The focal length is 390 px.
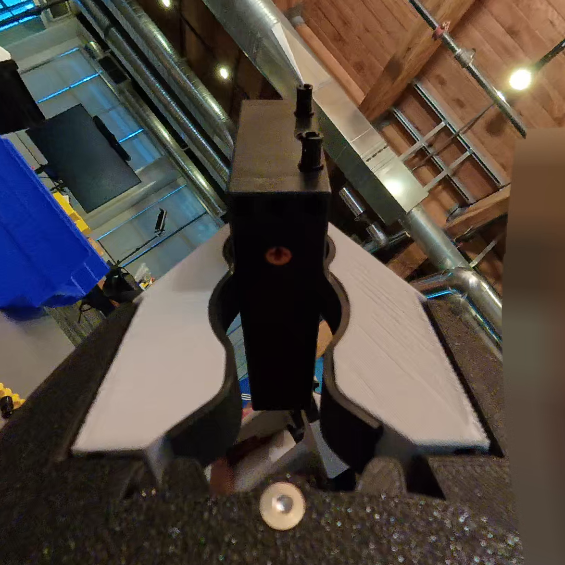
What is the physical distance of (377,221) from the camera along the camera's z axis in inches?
133.13

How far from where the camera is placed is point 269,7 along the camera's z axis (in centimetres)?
272.9

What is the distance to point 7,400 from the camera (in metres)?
0.277

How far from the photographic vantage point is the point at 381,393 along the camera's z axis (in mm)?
73

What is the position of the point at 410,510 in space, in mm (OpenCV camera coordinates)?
(17, 30, 53)

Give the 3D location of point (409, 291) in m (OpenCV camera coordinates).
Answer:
(0.032, 0.002, 0.097)

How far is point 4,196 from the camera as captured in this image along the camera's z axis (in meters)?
0.394

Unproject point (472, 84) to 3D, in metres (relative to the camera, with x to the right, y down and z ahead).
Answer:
(1.373, -1.426, 2.682)

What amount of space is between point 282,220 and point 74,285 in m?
0.583

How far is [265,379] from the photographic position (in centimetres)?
13.5

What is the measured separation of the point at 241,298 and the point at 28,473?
62 mm

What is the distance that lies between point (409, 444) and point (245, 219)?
0.196ft

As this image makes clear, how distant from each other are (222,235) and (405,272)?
130.62 inches

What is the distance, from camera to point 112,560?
1.93 inches

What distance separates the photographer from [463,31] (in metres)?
2.474

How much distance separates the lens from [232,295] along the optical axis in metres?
0.105
